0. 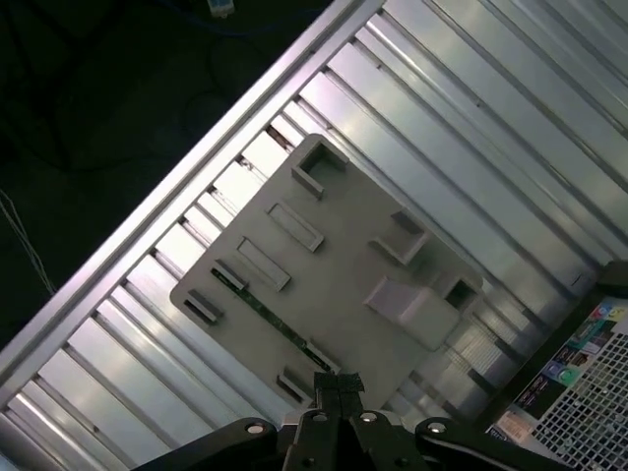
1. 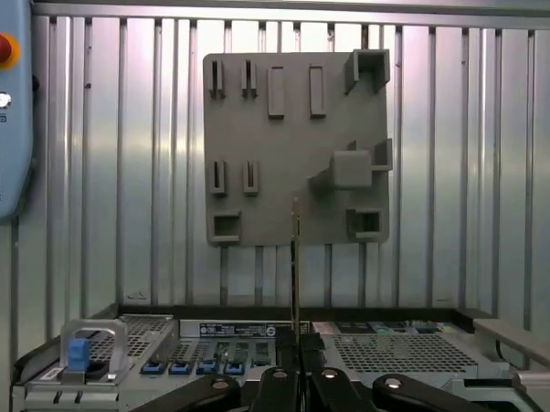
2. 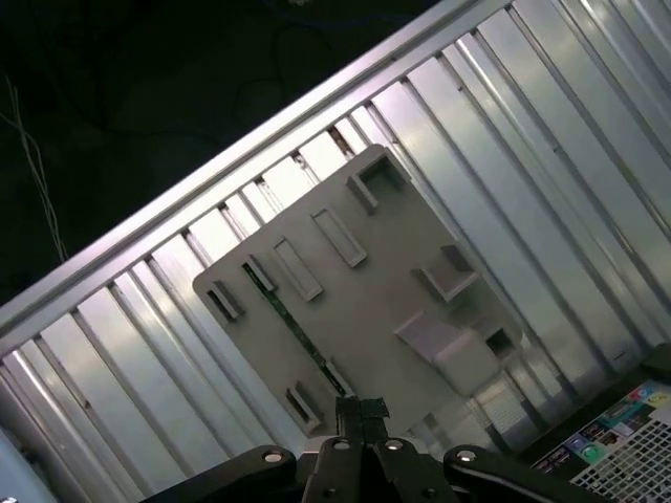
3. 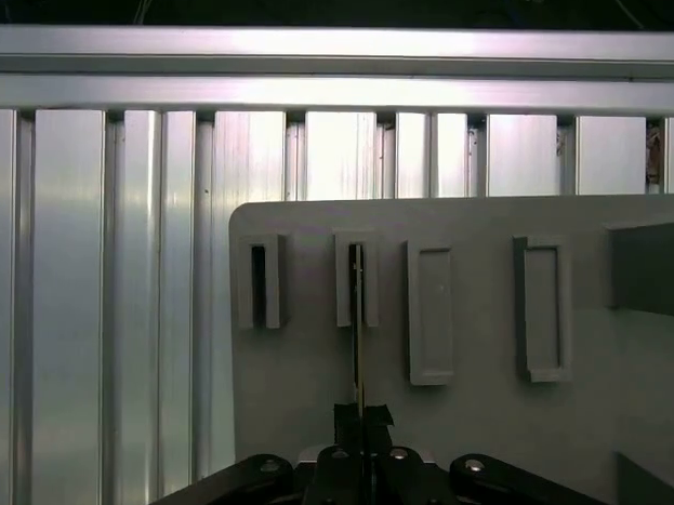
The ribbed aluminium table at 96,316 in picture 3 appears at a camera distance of 18.8 cm.
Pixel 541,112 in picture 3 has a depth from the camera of 18.9 cm.
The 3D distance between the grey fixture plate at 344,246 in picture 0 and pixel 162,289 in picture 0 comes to 17.5 cm.
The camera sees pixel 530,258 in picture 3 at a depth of 17.3 cm.
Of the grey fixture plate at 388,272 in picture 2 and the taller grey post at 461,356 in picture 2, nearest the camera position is the taller grey post.
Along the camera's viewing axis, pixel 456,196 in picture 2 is 37.2 cm out.
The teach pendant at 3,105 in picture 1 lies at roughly 36.9 cm from the camera.
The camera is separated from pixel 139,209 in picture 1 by 41.3 cm.
